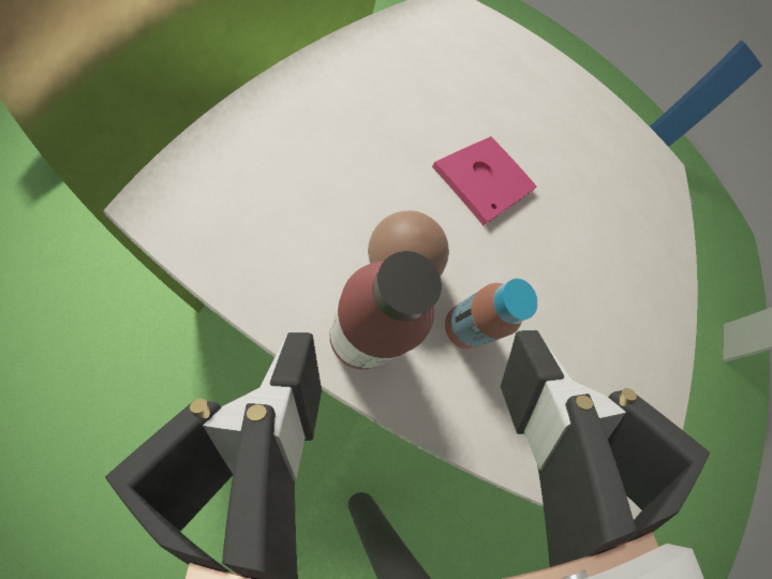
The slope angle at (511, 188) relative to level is 0 deg.
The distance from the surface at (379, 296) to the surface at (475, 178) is 10 in.
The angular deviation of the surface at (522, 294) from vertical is 90 deg.
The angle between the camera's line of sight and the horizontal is 68 deg.
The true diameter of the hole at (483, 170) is 1 in.
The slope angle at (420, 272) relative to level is 0 deg.
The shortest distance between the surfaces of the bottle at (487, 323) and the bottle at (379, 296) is 2 in.
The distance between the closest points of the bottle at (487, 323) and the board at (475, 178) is 4 in.
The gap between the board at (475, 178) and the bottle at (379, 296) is 6 in.
